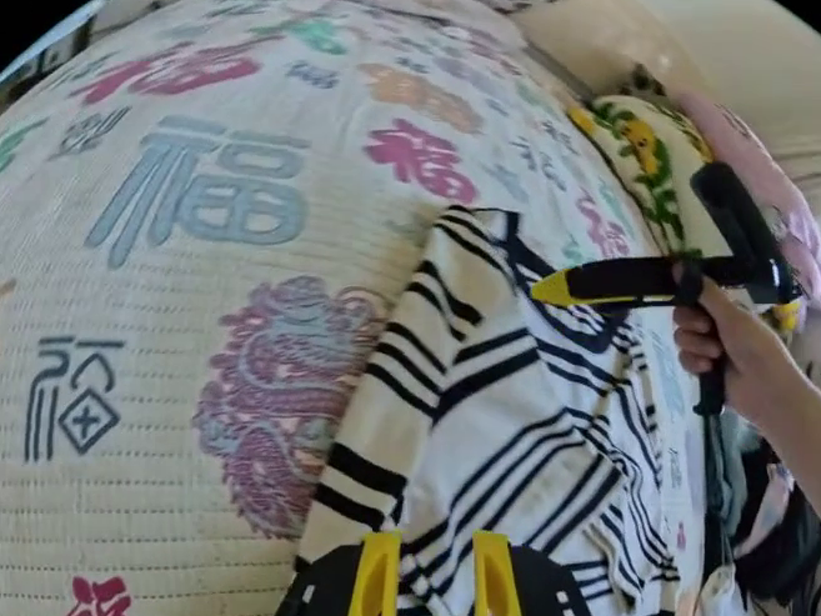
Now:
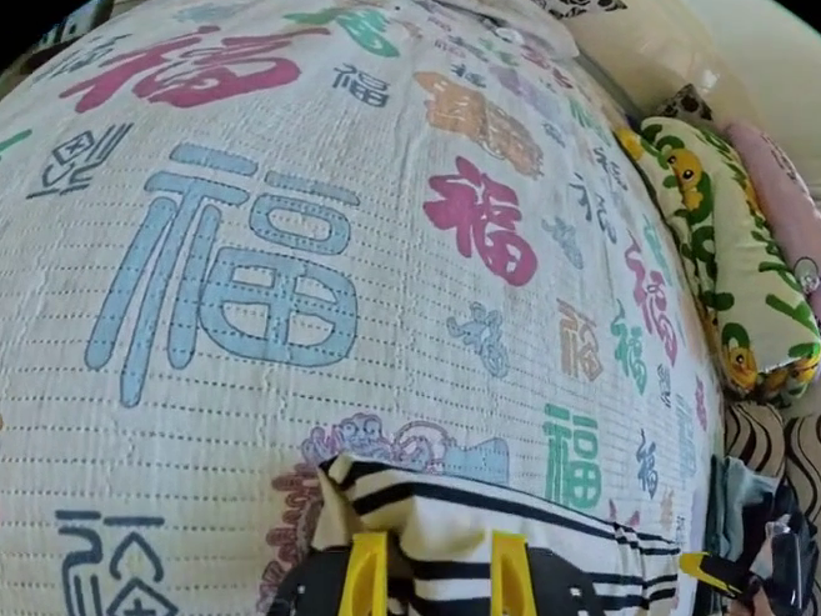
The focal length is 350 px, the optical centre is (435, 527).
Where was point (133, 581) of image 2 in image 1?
[86, 391]
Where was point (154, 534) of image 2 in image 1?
[113, 354]
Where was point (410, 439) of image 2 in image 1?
[351, 298]
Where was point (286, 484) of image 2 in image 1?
[232, 321]
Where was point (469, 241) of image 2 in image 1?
[406, 172]
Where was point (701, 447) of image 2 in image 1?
[688, 389]
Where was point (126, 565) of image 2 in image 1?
[85, 378]
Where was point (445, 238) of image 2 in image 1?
[383, 169]
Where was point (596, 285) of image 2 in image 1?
[543, 217]
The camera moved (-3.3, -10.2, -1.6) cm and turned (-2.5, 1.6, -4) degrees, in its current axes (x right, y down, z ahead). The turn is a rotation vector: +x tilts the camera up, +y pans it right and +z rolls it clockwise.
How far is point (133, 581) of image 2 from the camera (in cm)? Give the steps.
In image 1: (86, 391)
Lens distortion: too large to triangulate
Depth ≈ 11.5 cm
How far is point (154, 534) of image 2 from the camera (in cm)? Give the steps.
In image 1: (113, 354)
Lens distortion: too large to triangulate
Depth ≈ 12.0 cm
